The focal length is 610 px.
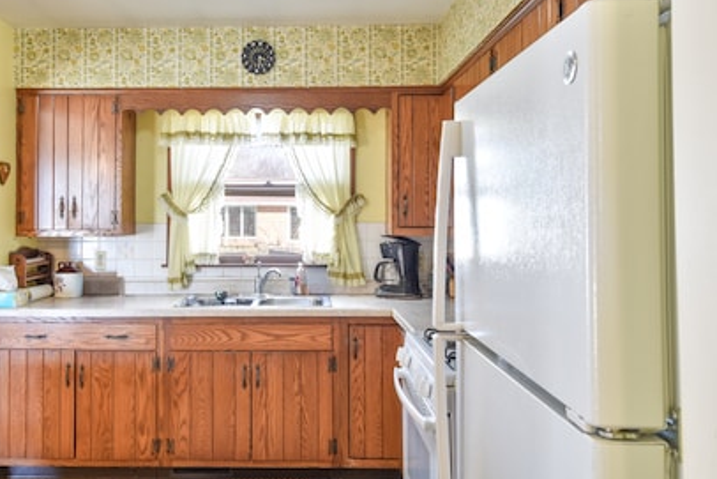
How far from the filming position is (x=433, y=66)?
11.9ft

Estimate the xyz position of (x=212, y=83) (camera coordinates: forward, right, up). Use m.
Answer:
(3.49, -0.86, 0.91)

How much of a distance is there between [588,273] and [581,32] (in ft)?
1.04

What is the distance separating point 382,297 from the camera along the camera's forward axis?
12.3 ft

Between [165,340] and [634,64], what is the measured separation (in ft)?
9.42

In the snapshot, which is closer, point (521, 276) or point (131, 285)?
point (521, 276)

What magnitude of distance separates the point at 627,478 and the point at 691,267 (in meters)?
0.33

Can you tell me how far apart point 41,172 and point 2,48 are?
0.73 m

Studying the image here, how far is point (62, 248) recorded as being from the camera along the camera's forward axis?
3.72 meters

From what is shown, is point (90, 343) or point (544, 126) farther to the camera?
point (90, 343)

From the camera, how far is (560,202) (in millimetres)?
916

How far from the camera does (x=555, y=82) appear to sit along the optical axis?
929 millimetres

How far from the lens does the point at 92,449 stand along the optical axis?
3.19 metres

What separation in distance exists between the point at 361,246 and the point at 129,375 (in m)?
1.60

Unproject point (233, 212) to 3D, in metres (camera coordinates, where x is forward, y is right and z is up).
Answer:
(3.92, -0.81, 0.17)

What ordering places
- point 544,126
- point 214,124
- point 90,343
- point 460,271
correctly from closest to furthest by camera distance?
1. point 544,126
2. point 460,271
3. point 90,343
4. point 214,124

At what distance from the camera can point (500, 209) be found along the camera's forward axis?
116 cm

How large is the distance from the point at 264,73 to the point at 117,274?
5.16 ft

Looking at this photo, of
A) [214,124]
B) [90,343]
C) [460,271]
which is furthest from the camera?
[214,124]

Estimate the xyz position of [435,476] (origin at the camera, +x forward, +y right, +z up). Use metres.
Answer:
(1.81, 0.21, -0.67)

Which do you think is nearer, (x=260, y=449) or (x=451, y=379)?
(x=451, y=379)

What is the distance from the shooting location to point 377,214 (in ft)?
13.1

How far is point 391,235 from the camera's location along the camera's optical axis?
373 centimetres
